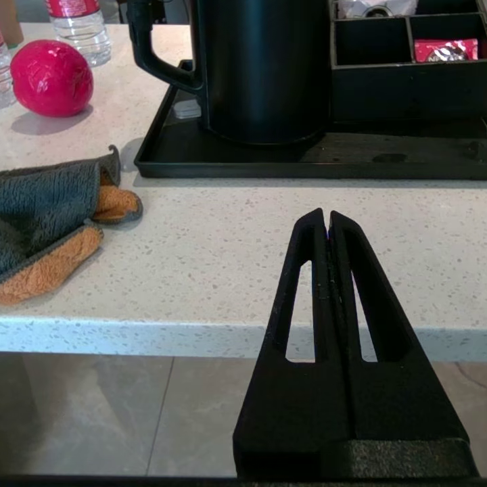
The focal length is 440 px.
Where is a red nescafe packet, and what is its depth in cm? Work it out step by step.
Position in the image: (433, 49)
Edges: (415, 51), (477, 50)
Apparent size = sqrt((477 - 415)^2 + (51 - 50)^2) = 62 px
Actual size: about 6.5 cm
Depth = focal length * actual size / apparent size = 440 * 6.5 / 62 = 46.1 cm
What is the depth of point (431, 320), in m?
0.294
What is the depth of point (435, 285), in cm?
31.6
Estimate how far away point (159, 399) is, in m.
1.179
